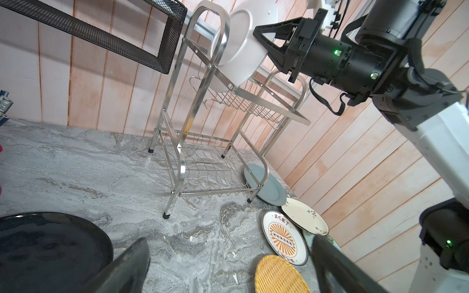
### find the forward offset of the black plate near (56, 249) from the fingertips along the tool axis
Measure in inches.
around 4.4 in

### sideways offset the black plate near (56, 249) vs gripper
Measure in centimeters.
27.8 cm to the left

